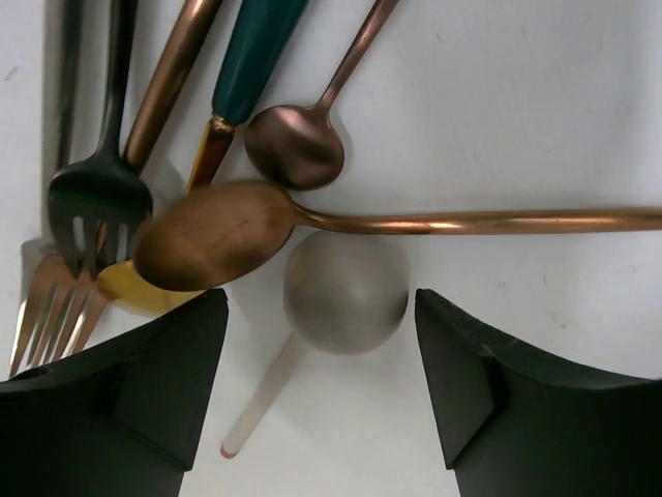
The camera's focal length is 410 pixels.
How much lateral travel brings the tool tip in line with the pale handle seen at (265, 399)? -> It's 30 millimeters to the left.
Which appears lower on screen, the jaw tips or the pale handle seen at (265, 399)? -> The pale handle seen at (265, 399) is lower in the 2D image.
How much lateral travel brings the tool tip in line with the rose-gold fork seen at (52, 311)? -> It's 102 millimeters to the left.
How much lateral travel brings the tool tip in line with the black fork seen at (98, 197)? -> It's 60 millimeters to the left.
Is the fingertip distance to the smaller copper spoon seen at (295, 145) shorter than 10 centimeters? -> Yep
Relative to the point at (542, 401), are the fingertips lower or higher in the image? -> In the image, the fingertips appear higher than the point at (542, 401).
